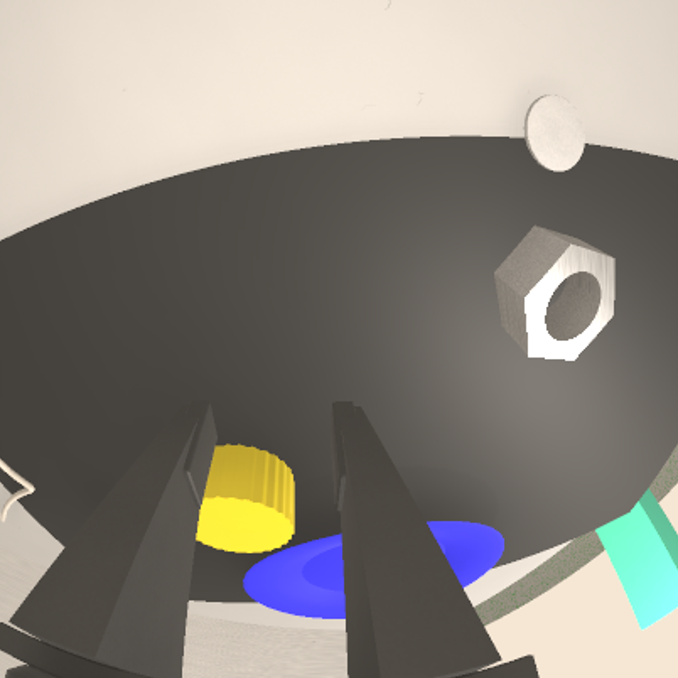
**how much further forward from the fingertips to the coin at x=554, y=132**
around 2.1 cm

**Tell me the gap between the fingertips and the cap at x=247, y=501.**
around 4.0 cm

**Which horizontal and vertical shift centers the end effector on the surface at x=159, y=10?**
3.1 cm to the left, 12.3 cm up

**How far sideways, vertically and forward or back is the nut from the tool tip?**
10.6 cm to the right, 3.3 cm up, 1.5 cm forward

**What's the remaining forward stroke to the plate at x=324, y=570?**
around 2.0 cm

